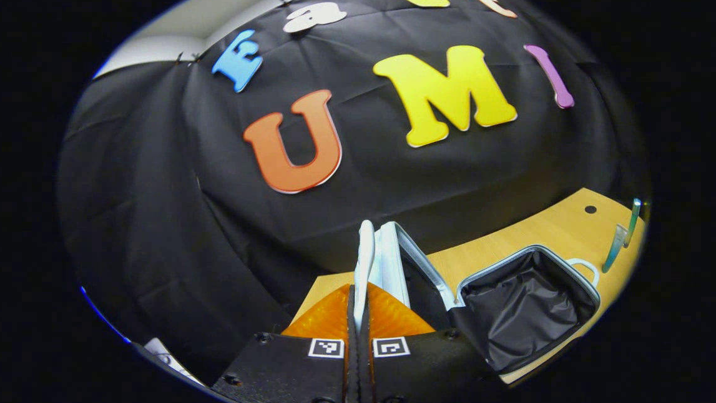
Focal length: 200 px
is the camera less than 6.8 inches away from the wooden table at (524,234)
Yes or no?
No.
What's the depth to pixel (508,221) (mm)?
498 millimeters.
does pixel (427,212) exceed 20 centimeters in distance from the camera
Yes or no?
Yes.
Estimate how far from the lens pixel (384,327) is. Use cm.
7.7 centimeters.
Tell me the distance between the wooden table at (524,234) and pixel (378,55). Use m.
0.663 meters.
